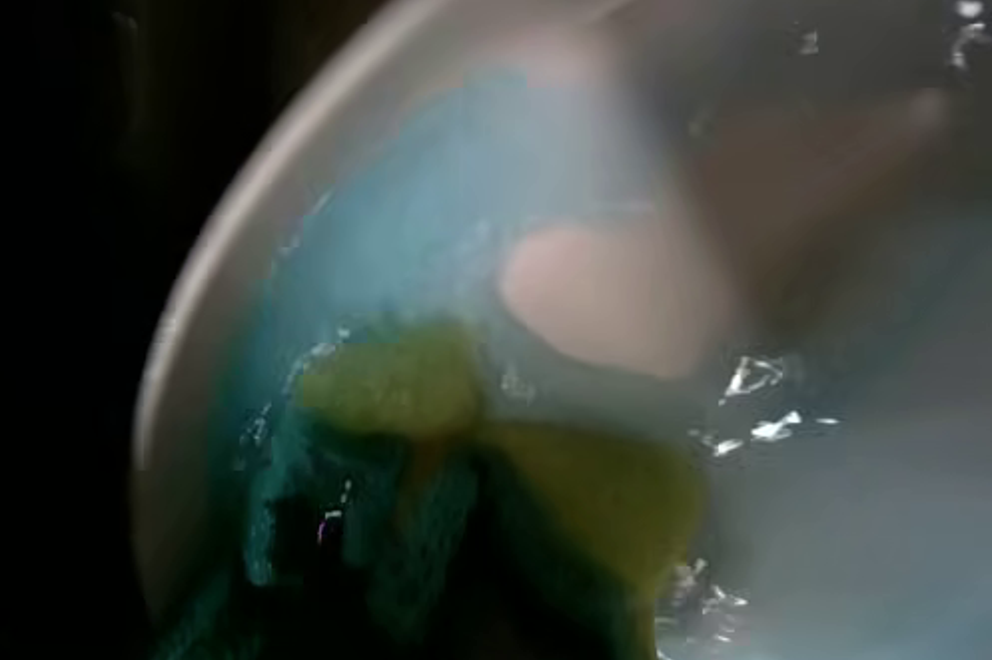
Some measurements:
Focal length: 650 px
Operator: The sponge at (430,391) width? Report lengths in inches.
Robot: 0.5
Operator: how far is the sponge at (430,391) from the plate at (839,481) in real life
Report lengths in inches.
Robot: 2.9
Operator: The length of the sponge at (430,391) is what? Report lengths in inches.
Robot: 1.1
